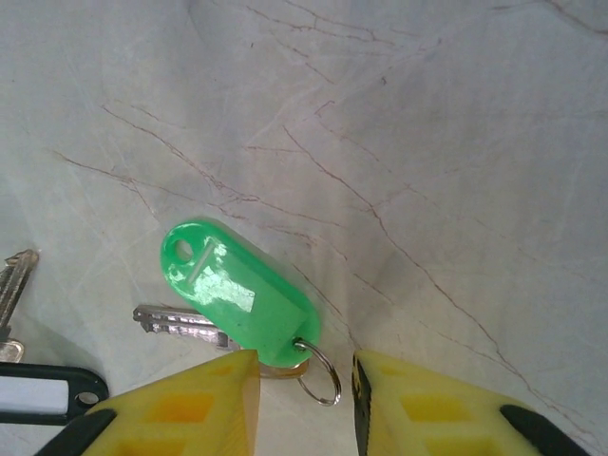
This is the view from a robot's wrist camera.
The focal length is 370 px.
Where does the bright green plastic tag sit, left or right, with respect to the gripper?
Answer:
Left
How deep is the bright green plastic tag relative to the fingertips, in the gripper's pointing direction?
Answer:
1.3 centimeters
Along the hand's up/down axis, how far is the bright green plastic tag from the gripper's pointing line?
Answer:
Up: 1.8 centimeters
